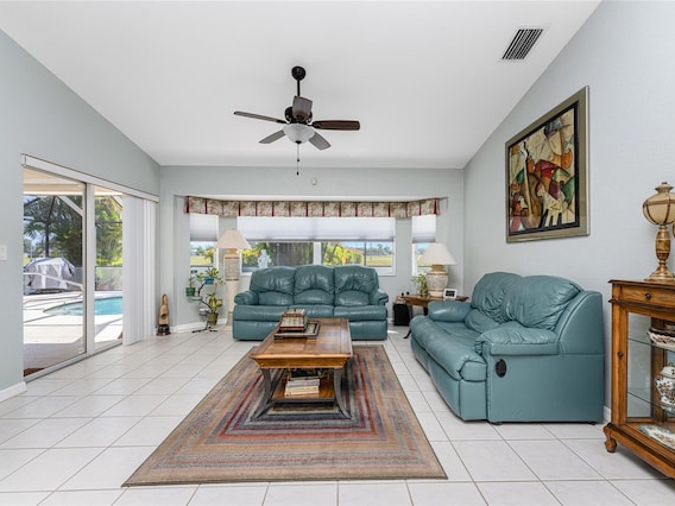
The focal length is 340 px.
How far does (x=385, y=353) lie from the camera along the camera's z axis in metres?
4.20

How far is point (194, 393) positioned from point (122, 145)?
11.2 feet

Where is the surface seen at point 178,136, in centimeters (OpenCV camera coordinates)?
(-210, -156, 466)

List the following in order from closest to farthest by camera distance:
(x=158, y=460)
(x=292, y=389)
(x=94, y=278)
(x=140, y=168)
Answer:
(x=158, y=460) → (x=292, y=389) → (x=94, y=278) → (x=140, y=168)

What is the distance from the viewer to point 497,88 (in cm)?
356

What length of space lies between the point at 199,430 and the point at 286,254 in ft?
13.7

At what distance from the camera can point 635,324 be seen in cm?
189

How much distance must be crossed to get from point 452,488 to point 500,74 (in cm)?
353

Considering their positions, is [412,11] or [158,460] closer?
[158,460]

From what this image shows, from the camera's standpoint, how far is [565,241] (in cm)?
294

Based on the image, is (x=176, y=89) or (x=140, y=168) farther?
(x=140, y=168)

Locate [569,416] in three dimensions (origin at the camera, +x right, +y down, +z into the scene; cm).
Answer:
(165, 116, 239)

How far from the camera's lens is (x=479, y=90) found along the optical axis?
11.9 feet

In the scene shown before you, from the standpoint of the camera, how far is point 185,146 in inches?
195

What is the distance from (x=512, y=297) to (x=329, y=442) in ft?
6.60

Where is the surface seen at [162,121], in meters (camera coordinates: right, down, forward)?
(-2.15, -1.62, 4.34)

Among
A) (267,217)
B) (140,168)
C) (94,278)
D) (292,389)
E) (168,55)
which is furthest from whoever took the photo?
(267,217)

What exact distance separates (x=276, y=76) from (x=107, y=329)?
4.09 metres

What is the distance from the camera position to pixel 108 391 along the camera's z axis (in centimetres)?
310

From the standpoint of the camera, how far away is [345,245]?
20.8ft

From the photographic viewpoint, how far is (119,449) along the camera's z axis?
216cm

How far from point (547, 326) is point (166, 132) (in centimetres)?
480

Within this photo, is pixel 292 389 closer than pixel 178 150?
Yes
